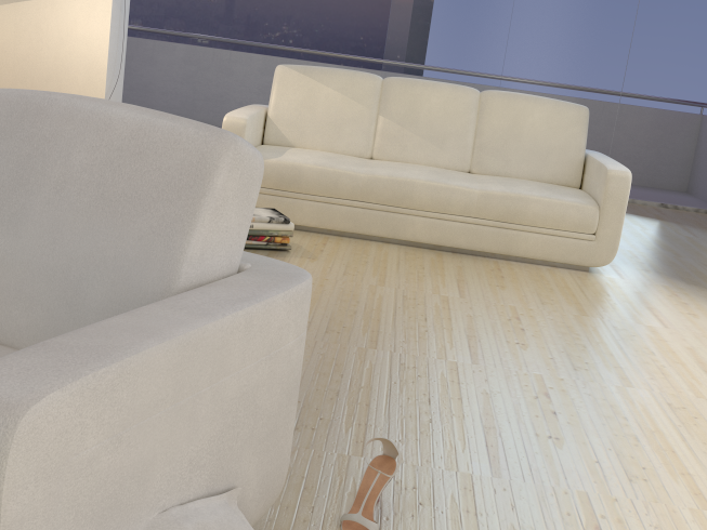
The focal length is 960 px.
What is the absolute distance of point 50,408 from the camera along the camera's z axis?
46.6 inches

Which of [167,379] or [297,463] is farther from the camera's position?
[297,463]

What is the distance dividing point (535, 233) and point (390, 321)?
1636 millimetres

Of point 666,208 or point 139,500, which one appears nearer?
point 139,500

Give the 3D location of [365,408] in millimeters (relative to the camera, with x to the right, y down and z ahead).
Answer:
(34, 418, 2805)

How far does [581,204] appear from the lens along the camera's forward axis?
5031mm

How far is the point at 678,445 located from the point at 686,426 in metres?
0.18

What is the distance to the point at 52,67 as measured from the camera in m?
5.60

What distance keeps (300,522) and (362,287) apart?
2.12m

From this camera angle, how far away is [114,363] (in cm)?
130

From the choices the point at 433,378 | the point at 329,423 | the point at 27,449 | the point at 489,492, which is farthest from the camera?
the point at 433,378

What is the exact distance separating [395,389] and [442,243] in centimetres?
221

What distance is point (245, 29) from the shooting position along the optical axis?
13.1m

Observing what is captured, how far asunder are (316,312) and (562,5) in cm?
508

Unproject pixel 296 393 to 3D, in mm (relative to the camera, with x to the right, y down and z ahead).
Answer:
(-115, 256, 1921)

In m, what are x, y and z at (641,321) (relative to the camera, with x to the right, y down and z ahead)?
(1.26, 0.25, 4.24)

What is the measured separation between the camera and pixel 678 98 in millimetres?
7940

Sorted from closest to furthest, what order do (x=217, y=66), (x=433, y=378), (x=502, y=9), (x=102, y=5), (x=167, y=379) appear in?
(x=167, y=379)
(x=433, y=378)
(x=102, y=5)
(x=502, y=9)
(x=217, y=66)

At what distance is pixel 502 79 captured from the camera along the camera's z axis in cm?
799

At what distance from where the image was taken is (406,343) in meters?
3.47

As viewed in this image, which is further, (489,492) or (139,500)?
(489,492)

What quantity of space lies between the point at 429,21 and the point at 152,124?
6465 millimetres

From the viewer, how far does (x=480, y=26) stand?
791cm
